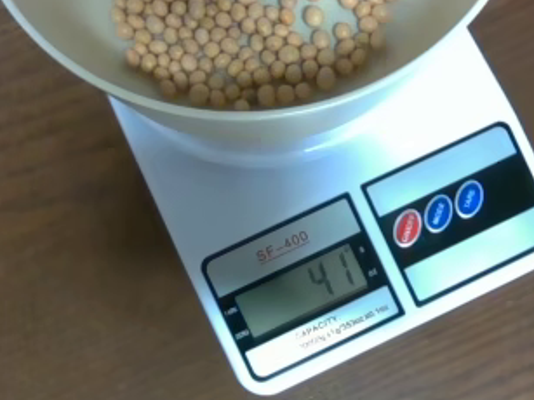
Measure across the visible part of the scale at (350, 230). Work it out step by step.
Physical span ≈ 15.0 cm
Edge pixels: (180, 254), (506, 102)
Span in the image = √((506 − 180)² + (254 − 102)²) = 360 px
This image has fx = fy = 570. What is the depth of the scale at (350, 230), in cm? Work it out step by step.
Distance = focal length × physical span / span in the image = 570 × 15.0 / 360 = 23.8 cm
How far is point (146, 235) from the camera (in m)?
0.254
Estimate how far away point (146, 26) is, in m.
0.217
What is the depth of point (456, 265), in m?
0.234
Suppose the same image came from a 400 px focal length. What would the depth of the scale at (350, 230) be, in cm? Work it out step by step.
Distance = focal length × physical span / span in the image = 400 × 15.0 / 360 = 16.7 cm
